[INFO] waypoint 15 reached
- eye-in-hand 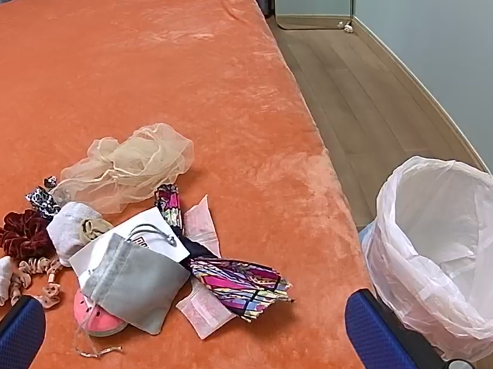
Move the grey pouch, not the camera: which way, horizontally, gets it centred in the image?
Right.
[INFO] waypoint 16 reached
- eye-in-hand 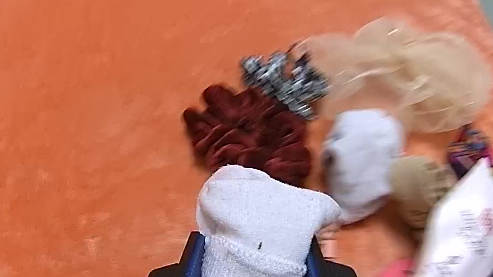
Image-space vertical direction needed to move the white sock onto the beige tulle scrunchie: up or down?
Up.
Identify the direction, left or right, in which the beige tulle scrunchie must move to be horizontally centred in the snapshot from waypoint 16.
Left.
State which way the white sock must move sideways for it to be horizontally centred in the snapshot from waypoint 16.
Left.
